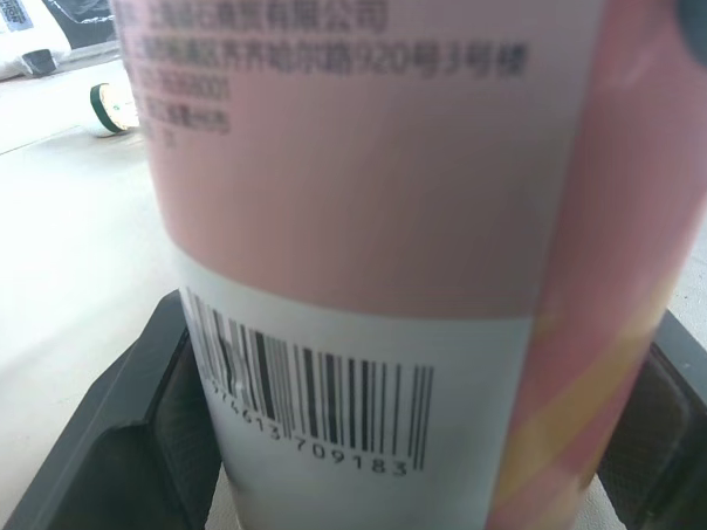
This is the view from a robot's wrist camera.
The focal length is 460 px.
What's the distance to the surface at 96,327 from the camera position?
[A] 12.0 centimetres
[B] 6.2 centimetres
A
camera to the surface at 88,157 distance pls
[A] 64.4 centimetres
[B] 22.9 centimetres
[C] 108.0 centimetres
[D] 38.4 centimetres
B
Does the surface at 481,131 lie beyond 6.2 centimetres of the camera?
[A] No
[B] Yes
A
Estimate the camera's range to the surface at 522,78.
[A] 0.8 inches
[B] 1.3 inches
B
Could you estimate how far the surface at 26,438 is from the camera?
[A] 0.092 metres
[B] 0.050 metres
A
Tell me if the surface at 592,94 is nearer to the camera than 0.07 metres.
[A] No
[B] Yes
B
